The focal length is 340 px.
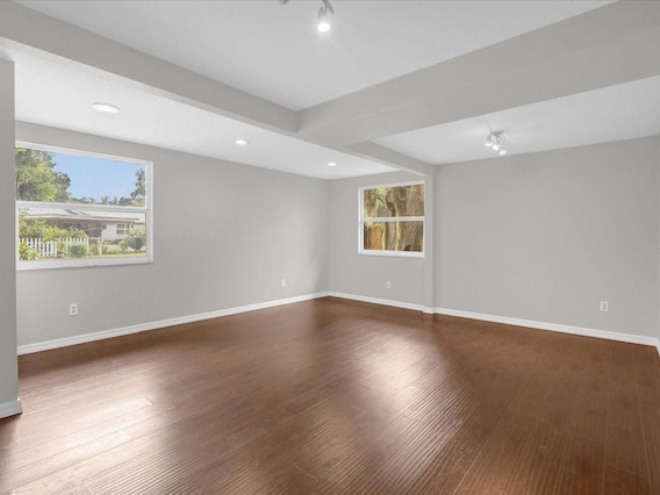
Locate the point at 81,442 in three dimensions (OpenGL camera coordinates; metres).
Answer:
(-1.52, -1.19, -2.10)

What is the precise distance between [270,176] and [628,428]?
5.48 meters

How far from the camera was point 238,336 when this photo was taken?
171 inches

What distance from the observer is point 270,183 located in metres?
6.09

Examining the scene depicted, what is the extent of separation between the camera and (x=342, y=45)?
2.13 meters

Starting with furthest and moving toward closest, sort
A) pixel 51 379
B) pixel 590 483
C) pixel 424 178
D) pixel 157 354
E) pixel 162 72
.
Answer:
1. pixel 424 178
2. pixel 157 354
3. pixel 51 379
4. pixel 162 72
5. pixel 590 483

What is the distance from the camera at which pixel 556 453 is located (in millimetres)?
2026

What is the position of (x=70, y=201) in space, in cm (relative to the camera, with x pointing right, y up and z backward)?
(-302, 53, -398)

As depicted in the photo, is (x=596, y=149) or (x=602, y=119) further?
(x=596, y=149)

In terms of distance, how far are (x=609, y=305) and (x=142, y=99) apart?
18.3ft

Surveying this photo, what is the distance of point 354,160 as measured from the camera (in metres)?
5.29

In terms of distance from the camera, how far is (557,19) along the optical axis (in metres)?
1.84

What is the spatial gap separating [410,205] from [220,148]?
11.3 feet

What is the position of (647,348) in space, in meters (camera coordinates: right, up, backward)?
(3.61, -1.14, -3.88)

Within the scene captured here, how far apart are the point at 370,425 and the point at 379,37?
247cm

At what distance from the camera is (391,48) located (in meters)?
2.15

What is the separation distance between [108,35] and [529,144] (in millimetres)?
4453

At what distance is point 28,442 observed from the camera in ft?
6.87

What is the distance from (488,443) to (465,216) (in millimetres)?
3851

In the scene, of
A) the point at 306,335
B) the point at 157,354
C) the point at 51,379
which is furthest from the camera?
the point at 306,335

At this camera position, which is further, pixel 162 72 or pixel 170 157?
pixel 170 157

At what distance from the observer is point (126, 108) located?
317 centimetres

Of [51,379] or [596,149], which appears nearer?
[51,379]
